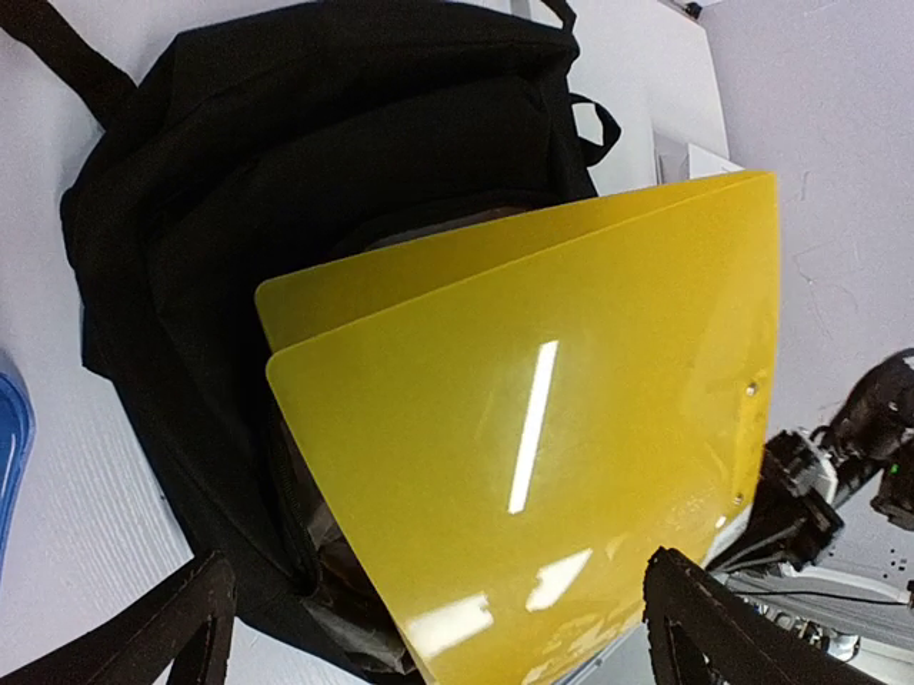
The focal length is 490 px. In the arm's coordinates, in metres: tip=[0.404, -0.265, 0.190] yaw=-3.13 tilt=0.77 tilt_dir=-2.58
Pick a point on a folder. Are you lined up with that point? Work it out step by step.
Folder: at (543, 455)
Going straight down, the gripper lands at: (310, 485)
Error right in the picture ≈ 0.081 m
Error up in the picture ≈ 0.000 m
Picture right, in the arm's axes = (cos(yaw), sin(yaw)) = (cos(-3.13), sin(-3.13)) = (-1.000, -0.012)
Picture up, in the arm's axes = (-sin(yaw), cos(yaw)) = (0.012, -1.000)
Move = error right × picture right + error up × picture up = 0.081 × (-1.000, -0.012) + 0.000 × (0.012, -1.000) = (-0.081, -0.001) m
Goal = tip + move = (0.404, -0.265) + (-0.081, -0.001) = (0.323, -0.266) m
Length of the move = √((-0.081)² + (-0.001)²) = 0.081 m
Lined up (within 0.02 m)? 0.081 ≥ 0.02, so no
